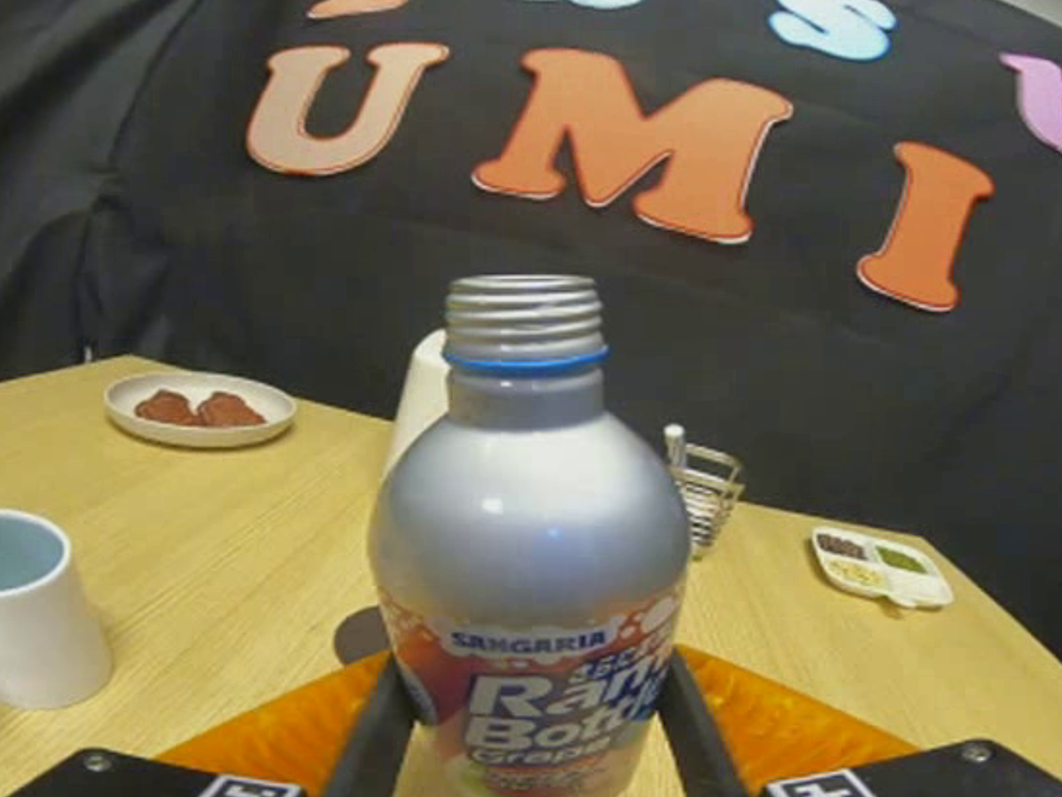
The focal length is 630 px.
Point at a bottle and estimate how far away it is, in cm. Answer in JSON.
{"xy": [531, 525], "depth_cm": 10.3}
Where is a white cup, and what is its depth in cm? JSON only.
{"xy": [14, 567], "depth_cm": 22.7}
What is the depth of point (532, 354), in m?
0.103
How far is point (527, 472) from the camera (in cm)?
10.6
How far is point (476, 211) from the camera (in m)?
0.840
